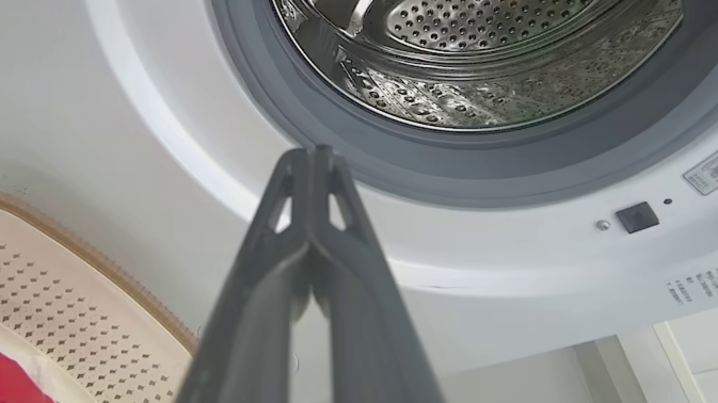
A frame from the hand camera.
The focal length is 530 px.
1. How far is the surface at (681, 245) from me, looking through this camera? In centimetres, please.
39.2
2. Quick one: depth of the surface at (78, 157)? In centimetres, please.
42.0
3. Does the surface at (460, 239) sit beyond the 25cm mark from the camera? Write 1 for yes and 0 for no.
1
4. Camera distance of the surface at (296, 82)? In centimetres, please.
38.6
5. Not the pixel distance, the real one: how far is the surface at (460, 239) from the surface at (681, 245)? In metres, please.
0.153
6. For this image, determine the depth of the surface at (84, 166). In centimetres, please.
42.7
